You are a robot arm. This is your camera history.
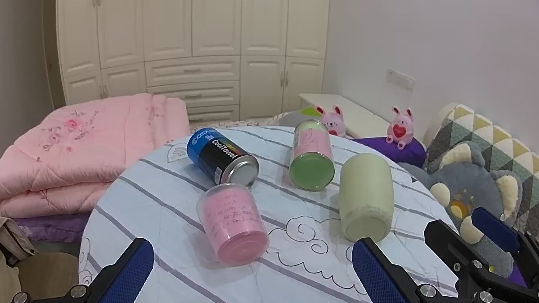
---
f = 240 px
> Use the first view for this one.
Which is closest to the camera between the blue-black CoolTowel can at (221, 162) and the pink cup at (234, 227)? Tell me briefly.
The pink cup.
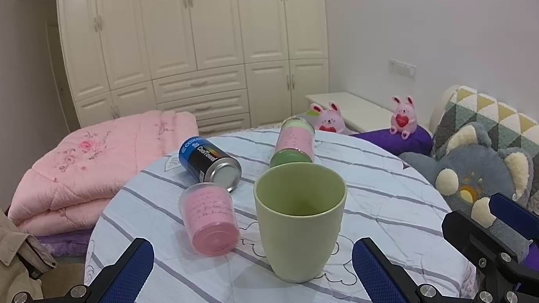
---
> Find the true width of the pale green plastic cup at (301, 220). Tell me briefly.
Probably around 0.070m.
